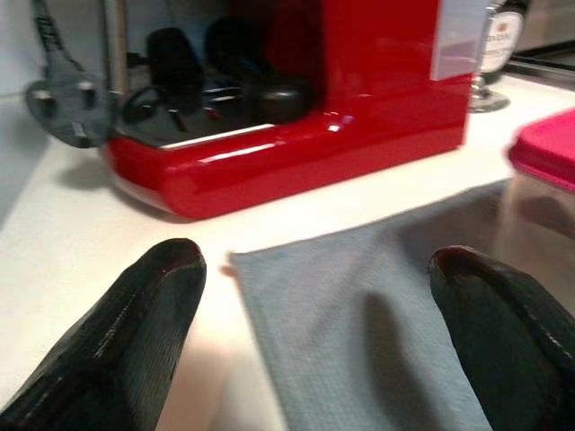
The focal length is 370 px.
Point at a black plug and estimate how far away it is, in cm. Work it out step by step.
Pixel: (67, 102)
Opposite edges: (25, 103), (78, 63)
Span in the image = √((78 - 25)² + (103 - 63)²) = 66 px
Real span ≈ 3.5 cm
Distance from the camera = focal length · real span / span in the image = 370 · 3.5 / 66 = 19.6 cm
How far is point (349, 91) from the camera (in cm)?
21.1
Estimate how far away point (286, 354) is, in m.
0.126
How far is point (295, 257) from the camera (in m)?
0.167
